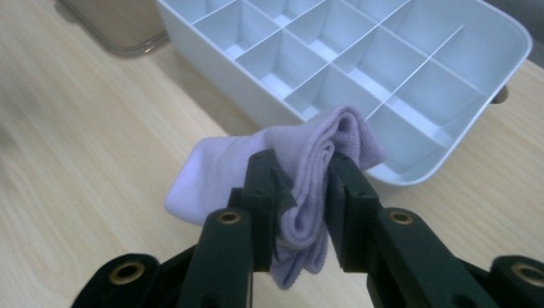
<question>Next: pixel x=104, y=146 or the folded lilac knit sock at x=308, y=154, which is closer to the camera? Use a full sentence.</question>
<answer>Between the folded lilac knit sock at x=308, y=154 and pixel x=104, y=146, the nearer to the camera turns out to be the folded lilac knit sock at x=308, y=154.</answer>
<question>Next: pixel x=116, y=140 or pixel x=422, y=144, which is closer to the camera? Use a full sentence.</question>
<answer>Between pixel x=422, y=144 and pixel x=116, y=140, the nearer to the camera turns out to be pixel x=422, y=144.</answer>
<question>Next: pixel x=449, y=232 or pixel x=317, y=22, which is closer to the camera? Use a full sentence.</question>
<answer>Between pixel x=317, y=22 and pixel x=449, y=232, the nearer to the camera turns out to be pixel x=449, y=232.</answer>
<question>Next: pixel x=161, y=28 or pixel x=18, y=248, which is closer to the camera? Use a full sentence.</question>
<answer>Between pixel x=18, y=248 and pixel x=161, y=28, the nearer to the camera turns out to be pixel x=18, y=248.</answer>
